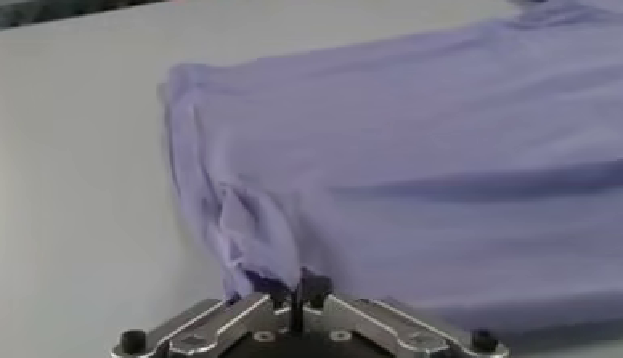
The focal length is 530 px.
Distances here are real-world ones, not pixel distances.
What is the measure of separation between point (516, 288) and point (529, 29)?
27.2 cm

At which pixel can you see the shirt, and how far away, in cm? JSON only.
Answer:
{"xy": [516, 156], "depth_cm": 32.4}

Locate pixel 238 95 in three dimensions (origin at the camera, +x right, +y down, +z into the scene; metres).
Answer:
(-0.057, -0.065, 0.405)

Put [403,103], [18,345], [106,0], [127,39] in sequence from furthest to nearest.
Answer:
[106,0] > [127,39] > [403,103] > [18,345]

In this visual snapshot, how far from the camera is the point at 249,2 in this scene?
57.5 cm

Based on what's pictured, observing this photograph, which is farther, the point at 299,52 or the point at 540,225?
the point at 299,52

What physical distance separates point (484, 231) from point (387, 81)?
16.2 cm

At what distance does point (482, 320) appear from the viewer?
26.2 centimetres

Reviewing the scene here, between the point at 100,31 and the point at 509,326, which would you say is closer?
the point at 509,326

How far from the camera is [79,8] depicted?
1.269m

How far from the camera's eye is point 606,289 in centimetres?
25.8

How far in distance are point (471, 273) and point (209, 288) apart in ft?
0.432

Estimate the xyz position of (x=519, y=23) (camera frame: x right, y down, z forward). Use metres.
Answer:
(0.178, -0.135, 0.470)

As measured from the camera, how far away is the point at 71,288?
274 mm

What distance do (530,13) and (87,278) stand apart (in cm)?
42.8

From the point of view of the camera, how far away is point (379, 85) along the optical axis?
40.9 centimetres

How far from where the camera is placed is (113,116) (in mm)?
409

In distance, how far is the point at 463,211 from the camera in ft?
0.984
